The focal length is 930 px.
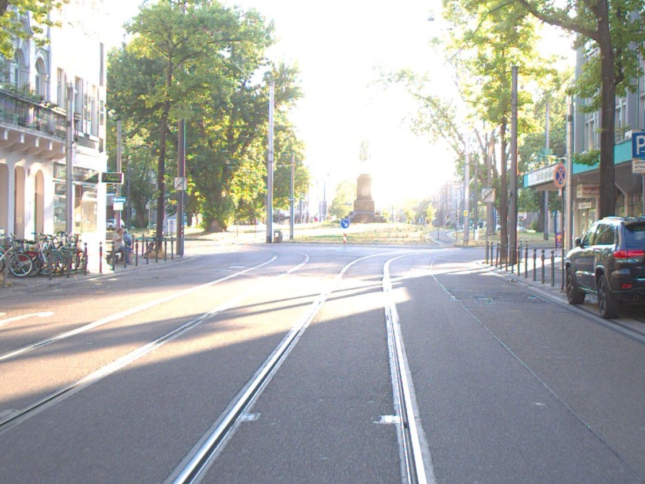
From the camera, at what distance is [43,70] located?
3826 cm

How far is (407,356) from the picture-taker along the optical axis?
11.1 metres

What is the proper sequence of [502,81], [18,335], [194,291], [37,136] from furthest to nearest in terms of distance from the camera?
1. [502,81]
2. [37,136]
3. [194,291]
4. [18,335]

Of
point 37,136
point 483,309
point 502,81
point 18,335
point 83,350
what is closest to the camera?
point 83,350

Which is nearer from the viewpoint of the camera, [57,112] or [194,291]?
[194,291]

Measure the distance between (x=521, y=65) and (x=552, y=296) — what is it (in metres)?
20.4

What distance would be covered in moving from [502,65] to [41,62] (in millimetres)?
18966

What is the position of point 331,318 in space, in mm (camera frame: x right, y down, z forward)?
(148, 1213, 15430)

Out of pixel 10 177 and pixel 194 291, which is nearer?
pixel 194 291

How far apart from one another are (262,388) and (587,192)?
2997 centimetres

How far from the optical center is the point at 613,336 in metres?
13.5

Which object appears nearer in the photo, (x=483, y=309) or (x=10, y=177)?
(x=483, y=309)

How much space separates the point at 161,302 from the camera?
18.4 meters

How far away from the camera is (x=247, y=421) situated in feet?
24.3

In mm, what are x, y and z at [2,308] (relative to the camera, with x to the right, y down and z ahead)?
(-5830, 1156, 17410)

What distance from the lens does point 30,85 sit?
36251mm

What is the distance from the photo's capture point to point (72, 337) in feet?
42.7

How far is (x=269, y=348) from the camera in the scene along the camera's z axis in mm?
11765

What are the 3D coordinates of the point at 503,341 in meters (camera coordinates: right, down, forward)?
(2.48, 1.29, 12.59)

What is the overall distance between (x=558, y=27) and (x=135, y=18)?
957 inches

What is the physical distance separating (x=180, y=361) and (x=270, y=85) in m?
67.2

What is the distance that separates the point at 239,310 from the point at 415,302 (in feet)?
12.4

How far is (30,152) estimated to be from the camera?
3616cm
